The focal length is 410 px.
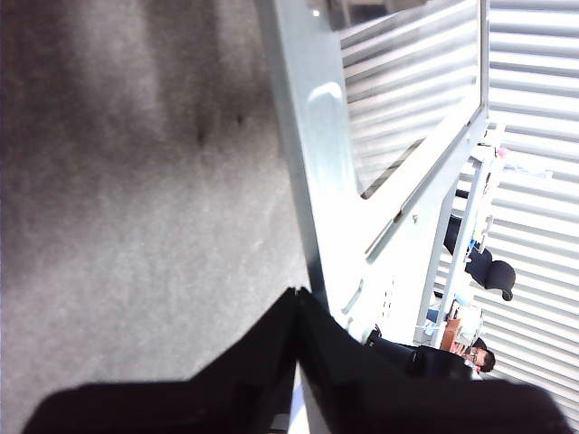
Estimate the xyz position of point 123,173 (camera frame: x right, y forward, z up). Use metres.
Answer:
(-0.055, 0.131, 0.014)

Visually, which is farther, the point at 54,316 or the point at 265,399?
the point at 54,316

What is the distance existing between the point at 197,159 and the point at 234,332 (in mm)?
106

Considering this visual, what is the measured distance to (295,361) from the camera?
113mm

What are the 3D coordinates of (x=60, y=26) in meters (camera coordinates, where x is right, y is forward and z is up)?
(-0.059, 0.103, 0.048)

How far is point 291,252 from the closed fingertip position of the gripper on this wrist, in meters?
0.13

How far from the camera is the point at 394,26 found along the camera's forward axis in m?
0.23

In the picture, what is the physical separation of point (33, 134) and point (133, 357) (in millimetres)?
93

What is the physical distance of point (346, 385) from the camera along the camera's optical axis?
2.53 inches

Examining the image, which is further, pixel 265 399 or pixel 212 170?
pixel 212 170

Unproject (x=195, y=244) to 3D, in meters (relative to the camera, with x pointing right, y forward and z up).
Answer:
(-0.042, 0.172, -0.011)

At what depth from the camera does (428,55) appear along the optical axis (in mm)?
274

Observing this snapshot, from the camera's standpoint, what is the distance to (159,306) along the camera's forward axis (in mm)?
163

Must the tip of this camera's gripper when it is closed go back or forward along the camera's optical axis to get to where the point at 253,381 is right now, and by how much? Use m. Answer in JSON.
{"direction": "back", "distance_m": 0.046}

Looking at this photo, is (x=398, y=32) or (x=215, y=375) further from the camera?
(x=398, y=32)

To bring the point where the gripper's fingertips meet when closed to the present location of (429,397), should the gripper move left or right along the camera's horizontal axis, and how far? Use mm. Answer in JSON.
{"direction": "right", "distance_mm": 16}

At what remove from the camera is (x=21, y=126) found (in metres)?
0.10

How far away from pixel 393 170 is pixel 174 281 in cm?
14.0

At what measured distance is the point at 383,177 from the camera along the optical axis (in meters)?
0.23

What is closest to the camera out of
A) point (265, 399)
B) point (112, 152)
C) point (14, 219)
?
point (265, 399)

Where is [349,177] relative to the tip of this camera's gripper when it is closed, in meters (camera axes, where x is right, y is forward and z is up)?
(0.019, 0.031, 0.045)

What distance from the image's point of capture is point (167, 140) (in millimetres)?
143

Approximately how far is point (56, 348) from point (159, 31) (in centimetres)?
10.4

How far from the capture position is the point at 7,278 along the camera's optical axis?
0.355 feet

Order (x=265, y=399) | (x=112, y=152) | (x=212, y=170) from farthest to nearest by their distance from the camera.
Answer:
1. (x=212, y=170)
2. (x=112, y=152)
3. (x=265, y=399)
